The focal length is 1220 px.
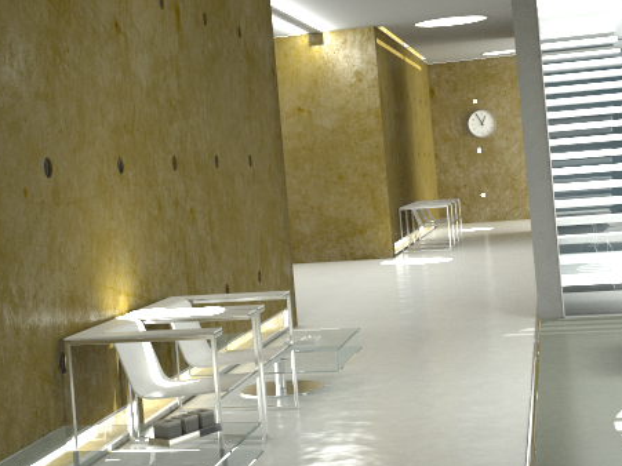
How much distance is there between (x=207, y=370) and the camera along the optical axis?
7.47 m

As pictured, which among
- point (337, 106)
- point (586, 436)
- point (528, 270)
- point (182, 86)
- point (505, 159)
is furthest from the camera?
point (505, 159)

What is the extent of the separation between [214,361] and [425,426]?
56.7 inches

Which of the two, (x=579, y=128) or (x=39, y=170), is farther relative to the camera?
(x=579, y=128)

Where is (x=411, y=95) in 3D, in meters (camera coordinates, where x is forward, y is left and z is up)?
(21.75, -1.76, 2.42)

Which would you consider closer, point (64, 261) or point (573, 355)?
point (64, 261)

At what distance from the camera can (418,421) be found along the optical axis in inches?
256

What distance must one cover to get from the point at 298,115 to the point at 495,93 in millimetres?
8347

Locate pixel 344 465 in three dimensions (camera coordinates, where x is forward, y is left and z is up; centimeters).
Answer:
(565, -14, -104)

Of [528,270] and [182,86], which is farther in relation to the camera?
[528,270]

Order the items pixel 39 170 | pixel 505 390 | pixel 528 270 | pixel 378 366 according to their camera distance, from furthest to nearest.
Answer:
pixel 528 270, pixel 378 366, pixel 505 390, pixel 39 170

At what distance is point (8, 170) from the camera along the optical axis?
512 cm

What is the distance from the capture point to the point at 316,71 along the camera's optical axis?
17565 millimetres

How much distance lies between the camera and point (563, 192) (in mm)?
10055

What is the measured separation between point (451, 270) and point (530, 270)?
1061mm

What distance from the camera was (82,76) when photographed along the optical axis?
6.03 meters

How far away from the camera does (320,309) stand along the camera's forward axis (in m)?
11.9

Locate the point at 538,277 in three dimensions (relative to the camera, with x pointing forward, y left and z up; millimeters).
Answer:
(10138, -1814, -351)

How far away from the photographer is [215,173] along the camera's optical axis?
843cm

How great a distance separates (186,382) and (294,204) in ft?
38.9

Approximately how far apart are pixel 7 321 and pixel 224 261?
354 centimetres

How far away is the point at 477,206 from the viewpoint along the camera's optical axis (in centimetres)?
2518

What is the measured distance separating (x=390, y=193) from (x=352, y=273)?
2.63 m
